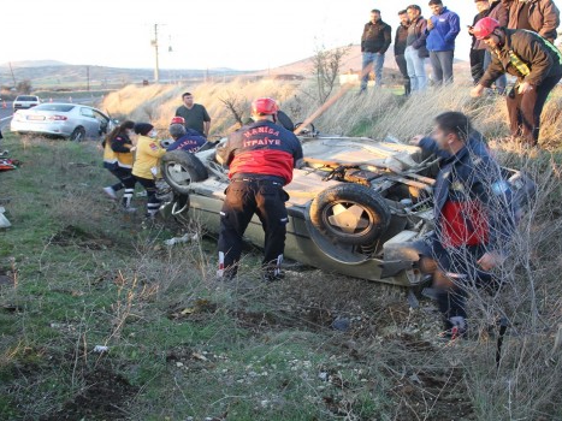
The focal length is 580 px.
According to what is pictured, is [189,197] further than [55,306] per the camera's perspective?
Yes

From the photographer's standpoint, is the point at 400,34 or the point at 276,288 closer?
the point at 276,288

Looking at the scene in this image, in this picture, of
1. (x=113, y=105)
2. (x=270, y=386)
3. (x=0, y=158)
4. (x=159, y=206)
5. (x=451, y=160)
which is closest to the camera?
(x=270, y=386)

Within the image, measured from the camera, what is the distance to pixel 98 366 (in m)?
3.36

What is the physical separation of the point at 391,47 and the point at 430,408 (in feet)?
35.8

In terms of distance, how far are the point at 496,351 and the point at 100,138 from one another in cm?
1586

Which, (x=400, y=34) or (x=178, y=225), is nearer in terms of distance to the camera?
(x=178, y=225)

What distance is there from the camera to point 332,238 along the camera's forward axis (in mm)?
5010

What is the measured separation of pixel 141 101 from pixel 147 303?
26.2 m

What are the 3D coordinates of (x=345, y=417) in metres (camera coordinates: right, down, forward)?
(0.32, 1.03, 2.87)

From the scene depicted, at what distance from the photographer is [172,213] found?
6.78 m

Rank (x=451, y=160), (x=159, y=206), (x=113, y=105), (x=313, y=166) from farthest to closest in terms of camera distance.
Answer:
(x=113, y=105)
(x=159, y=206)
(x=313, y=166)
(x=451, y=160)

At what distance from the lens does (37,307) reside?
13.0 feet

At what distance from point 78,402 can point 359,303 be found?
8.04ft

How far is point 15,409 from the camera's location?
2.95 m

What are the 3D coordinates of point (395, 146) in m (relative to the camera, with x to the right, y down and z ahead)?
(1.31, -0.74, 6.59)

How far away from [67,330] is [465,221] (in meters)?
2.57

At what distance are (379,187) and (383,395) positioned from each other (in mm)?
2595

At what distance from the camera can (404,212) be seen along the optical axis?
492cm

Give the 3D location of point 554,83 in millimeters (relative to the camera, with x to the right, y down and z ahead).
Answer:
(3082, -1433, 6417)

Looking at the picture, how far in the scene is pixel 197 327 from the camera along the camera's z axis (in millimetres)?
3968

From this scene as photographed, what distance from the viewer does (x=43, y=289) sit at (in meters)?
4.26

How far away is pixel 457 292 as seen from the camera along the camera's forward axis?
395 centimetres
